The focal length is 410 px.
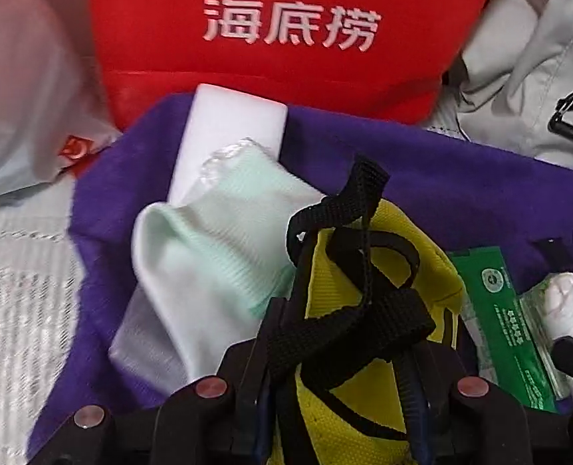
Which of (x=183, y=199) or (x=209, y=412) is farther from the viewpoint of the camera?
(x=183, y=199)

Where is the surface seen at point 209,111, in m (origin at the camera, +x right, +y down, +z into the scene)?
(-0.040, -0.060, 0.197)

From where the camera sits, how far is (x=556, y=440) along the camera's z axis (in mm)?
60

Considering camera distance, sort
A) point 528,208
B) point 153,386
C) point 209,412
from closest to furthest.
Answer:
point 209,412 < point 153,386 < point 528,208

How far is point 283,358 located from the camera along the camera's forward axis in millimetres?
90

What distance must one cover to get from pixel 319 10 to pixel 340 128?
0.250ft

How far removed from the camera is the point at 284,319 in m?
0.111

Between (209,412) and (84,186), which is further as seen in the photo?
(84,186)

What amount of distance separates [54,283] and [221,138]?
0.123 m

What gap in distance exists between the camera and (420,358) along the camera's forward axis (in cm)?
8.8

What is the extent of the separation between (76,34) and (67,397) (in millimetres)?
209

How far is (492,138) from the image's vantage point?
0.277 meters

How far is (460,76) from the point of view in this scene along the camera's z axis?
0.277 metres

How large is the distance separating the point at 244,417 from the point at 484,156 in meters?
0.248

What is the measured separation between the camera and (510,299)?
8.86 inches

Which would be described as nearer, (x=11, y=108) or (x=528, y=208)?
(x=11, y=108)

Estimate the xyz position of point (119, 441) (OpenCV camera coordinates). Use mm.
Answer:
(-35, 43, 72)

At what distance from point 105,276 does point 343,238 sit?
0.101 metres

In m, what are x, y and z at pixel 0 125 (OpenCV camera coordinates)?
(-0.157, -0.053, 0.176)

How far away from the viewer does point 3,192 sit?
8.03 inches

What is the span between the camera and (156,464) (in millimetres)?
59

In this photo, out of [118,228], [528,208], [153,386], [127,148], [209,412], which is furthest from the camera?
[528,208]

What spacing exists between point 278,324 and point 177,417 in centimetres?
4.4
